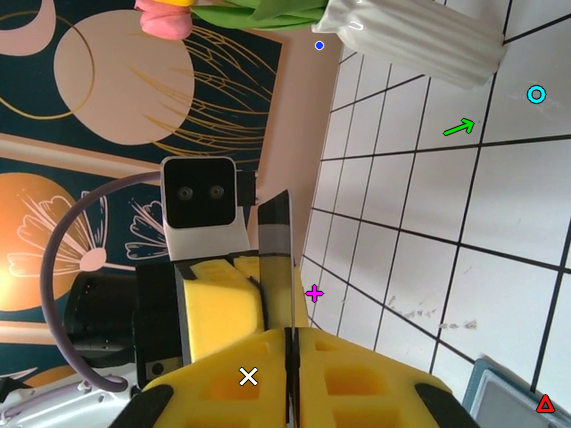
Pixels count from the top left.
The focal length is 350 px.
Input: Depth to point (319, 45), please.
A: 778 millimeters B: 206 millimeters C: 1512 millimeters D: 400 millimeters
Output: A: 778 millimeters
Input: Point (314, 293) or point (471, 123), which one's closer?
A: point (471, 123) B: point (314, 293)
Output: A: point (471, 123)
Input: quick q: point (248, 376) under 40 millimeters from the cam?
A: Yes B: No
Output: B: No
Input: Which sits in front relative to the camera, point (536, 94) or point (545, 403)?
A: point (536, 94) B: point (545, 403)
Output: B: point (545, 403)
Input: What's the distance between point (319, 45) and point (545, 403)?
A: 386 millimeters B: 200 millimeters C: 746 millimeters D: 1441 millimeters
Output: C: 746 millimeters
